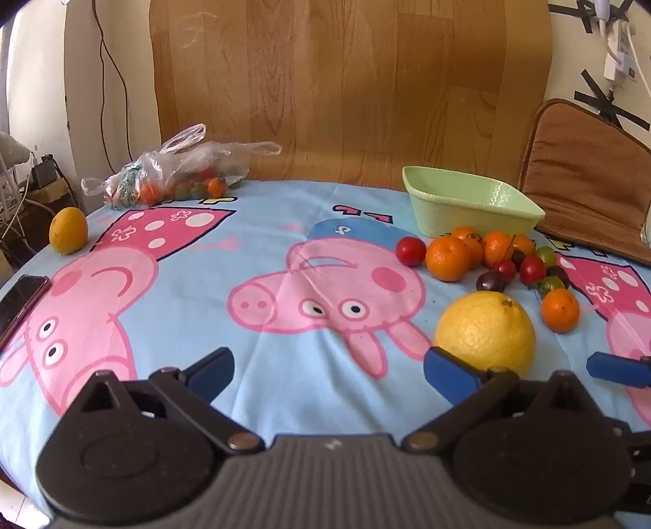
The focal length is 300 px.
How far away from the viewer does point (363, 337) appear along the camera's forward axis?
0.207 m

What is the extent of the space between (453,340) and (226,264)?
0.212 meters

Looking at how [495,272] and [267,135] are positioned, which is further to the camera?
[267,135]

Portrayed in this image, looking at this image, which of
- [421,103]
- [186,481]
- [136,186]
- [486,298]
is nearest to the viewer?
[186,481]

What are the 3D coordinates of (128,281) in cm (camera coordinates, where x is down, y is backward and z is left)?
(0.1, -25.0, 20.2)

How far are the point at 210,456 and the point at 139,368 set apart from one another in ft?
0.540

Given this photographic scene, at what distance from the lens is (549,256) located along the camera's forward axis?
26.8cm

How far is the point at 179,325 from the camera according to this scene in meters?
0.209

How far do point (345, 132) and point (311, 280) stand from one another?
1.147 feet

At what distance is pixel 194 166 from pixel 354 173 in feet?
0.893

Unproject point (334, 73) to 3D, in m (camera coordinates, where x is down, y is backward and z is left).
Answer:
(-0.346, -0.424, -0.001)

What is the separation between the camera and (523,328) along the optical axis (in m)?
0.141

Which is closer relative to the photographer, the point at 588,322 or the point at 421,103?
the point at 588,322

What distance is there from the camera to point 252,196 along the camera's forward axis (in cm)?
43.6

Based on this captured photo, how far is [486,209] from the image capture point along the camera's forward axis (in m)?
0.281

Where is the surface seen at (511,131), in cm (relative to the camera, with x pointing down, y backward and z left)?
(-26.2, -42.1, -31.3)

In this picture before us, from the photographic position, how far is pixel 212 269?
10.62 inches

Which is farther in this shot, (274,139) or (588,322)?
(274,139)

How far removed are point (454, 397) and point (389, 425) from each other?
0.195 ft

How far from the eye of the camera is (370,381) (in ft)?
0.568

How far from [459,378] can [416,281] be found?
16.3cm

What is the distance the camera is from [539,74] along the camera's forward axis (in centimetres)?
32.9

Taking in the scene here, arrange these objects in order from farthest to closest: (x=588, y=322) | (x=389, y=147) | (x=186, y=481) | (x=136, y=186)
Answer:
(x=389, y=147)
(x=136, y=186)
(x=588, y=322)
(x=186, y=481)
